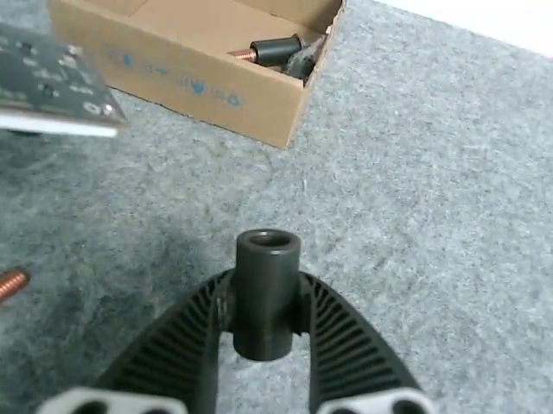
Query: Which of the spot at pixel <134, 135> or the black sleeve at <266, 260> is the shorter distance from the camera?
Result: The black sleeve at <266, 260> is closer.
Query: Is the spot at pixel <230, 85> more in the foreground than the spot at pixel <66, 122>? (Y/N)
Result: N
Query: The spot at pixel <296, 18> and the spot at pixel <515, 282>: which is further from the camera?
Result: The spot at pixel <296, 18>, I'd say.
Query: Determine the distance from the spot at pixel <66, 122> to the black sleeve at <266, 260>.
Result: Somewhere around 6.0 centimetres.
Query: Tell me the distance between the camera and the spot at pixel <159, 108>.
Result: 24.9 centimetres or so.
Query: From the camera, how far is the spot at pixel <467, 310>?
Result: Roughly 20.6 centimetres.
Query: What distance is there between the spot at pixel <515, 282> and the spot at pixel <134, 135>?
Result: About 23.7 centimetres.
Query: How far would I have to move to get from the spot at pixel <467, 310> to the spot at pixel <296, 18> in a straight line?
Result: About 26.2 centimetres, straight-line.
